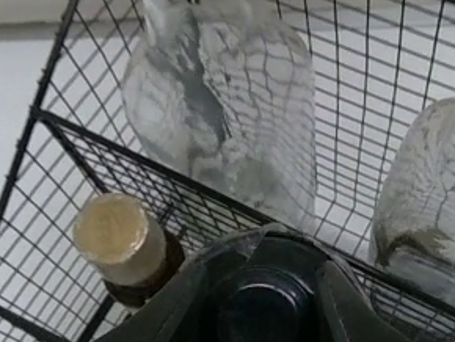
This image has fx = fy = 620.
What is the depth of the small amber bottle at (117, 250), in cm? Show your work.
Actual size ≈ 2.7 cm
Endpoints: (98, 270), (151, 217)
Apparent size = √((151 - 98)² + (270 - 217)²) = 75 px
Distance from the camera = focal length · actual size / apparent size = 620 · 2.7 / 75 = 22.3 cm
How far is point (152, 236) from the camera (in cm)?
22.6
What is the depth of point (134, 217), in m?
0.222
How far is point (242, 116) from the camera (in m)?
0.194
